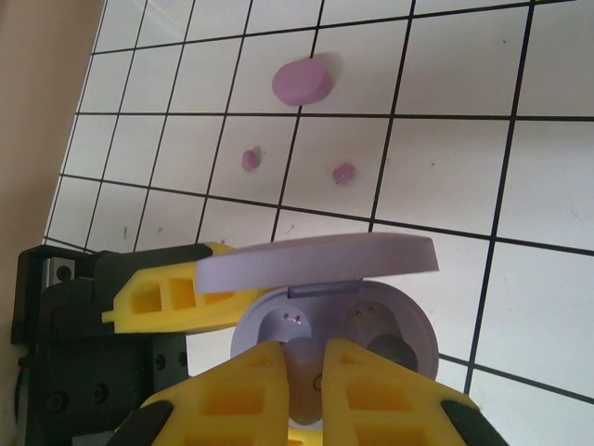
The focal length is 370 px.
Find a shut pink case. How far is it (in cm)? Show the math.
Location: (303, 82)
Endpoints: (273, 92), (330, 73)
Size in the image = sqrt((330 - 273)**2 + (92 - 73)**2) = 60 px
True size ~ 6.1 cm
Distance from the camera = focal length * true size / size in the image = 370 * 6.1 / 60 = 37.6 cm
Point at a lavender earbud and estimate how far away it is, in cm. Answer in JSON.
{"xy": [304, 367], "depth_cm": 8.6}
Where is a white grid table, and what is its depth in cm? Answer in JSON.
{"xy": [445, 158], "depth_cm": 31.5}
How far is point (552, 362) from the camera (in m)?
0.260
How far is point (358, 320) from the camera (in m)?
0.101
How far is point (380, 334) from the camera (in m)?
0.103
